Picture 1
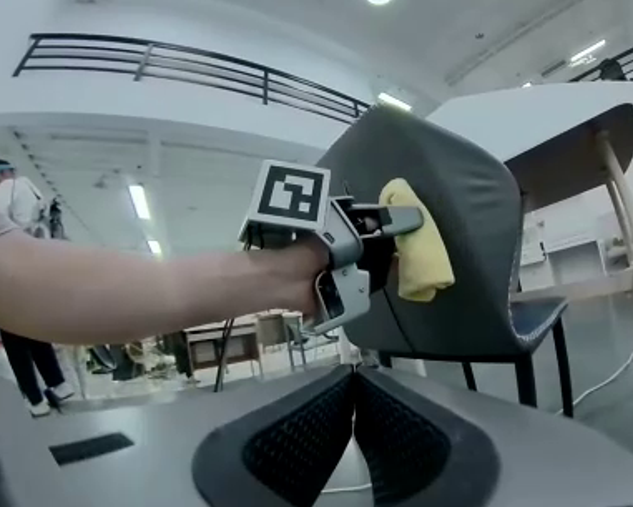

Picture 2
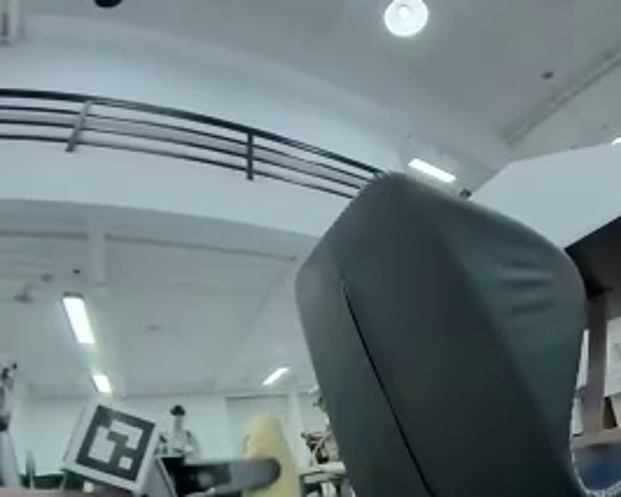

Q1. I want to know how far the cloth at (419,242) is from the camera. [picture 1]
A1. 0.28 m.

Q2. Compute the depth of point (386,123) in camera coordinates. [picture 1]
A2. 0.33 m.

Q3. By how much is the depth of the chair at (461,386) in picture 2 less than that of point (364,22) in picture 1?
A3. 3.69 m.

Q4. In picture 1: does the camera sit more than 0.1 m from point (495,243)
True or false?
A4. True.

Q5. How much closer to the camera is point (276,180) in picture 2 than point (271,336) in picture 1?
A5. 1.50 m.

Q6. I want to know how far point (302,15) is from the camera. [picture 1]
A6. 3.51 m.

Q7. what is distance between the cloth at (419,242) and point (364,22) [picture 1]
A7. 6.11 m.

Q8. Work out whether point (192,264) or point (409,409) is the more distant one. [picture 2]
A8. Point (192,264).

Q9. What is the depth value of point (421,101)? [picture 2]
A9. 5.79 m.

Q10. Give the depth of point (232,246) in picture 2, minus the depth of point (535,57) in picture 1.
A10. -0.59 m.

